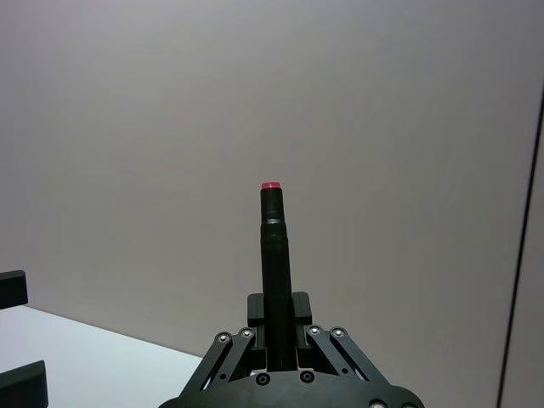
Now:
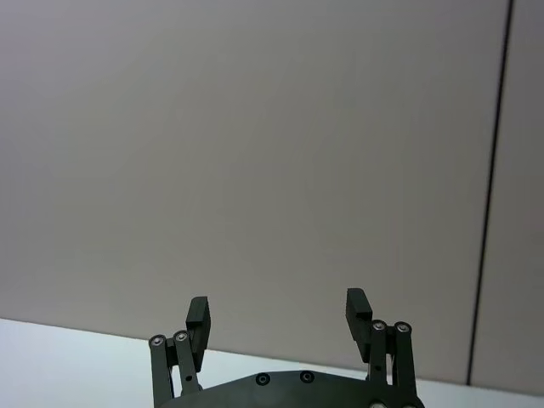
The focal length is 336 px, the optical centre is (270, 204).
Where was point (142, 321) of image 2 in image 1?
[157, 312]
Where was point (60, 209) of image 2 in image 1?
[97, 203]
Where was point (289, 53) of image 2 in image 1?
[316, 87]
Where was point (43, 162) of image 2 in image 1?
[89, 160]
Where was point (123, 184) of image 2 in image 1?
[159, 185]
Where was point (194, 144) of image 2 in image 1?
[227, 154]
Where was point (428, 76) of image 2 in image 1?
[425, 115]
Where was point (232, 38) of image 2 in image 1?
[270, 72]
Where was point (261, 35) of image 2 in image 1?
[294, 72]
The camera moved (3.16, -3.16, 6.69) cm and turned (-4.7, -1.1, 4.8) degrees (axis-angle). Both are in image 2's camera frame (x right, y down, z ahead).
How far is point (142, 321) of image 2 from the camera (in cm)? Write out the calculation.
Same point in image 1: (157, 312)
Lens distortion: small
Corrected for the turn = (157, 312) rotated by (4.7, 1.1, -4.8) degrees = (175, 290)
Parallax in x = 175 - 142 = 33 px
Pixels from centre = 175 - 270 = -95 px
Depth = (focal length * move right - pixels from centre * move ahead) / parallax = (336 * 3.16 - (-95) * 6.69) / 33 = (1061.76 - (-635.55)) / 33 = 1697.31 / 33 = 51.4 cm
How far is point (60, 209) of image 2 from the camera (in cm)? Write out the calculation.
Same point in image 1: (97, 203)
Lens distortion: small
Corrected for the turn = (97, 203) rotated by (4.7, 1.1, -4.8) degrees = (104, 190)
Parallax in x = 104 - 60 = 44 px
Pixels from centre = 104 - 270 = -166 px
Depth = (focal length * move right - pixels from centre * move ahead) / parallax = (336 * 3.16 - (-166) * 6.69) / 44 = (1061.76 - (-1110.54)) / 44 = 2172.3 / 44 = 49.4 cm
